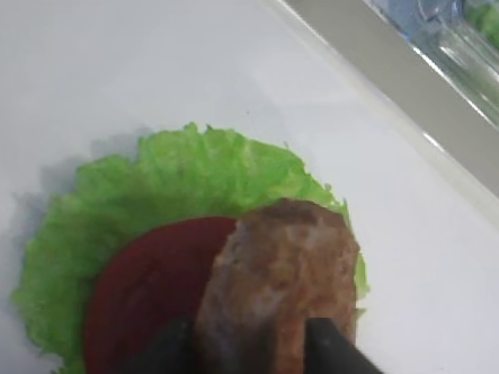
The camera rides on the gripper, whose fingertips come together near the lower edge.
From the end effector fingertips to the red tomato slice it is 0.061 m.
